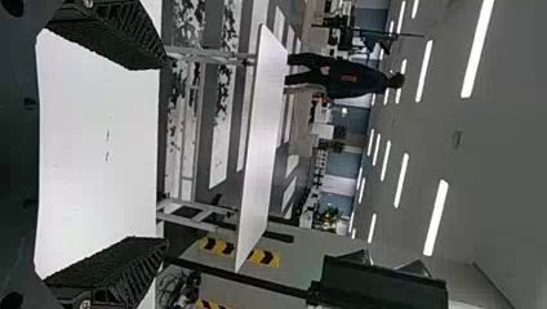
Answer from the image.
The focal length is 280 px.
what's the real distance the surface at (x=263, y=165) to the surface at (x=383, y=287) ~101 cm
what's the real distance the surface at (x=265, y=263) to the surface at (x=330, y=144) ~866 cm
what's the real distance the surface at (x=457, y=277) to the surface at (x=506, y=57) ~232 cm
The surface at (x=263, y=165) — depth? ~161 cm
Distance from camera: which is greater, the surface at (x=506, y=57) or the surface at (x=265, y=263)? The surface at (x=506, y=57)
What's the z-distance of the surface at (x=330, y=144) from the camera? ~1074 cm
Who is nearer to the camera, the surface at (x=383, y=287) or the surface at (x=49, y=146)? The surface at (x=49, y=146)
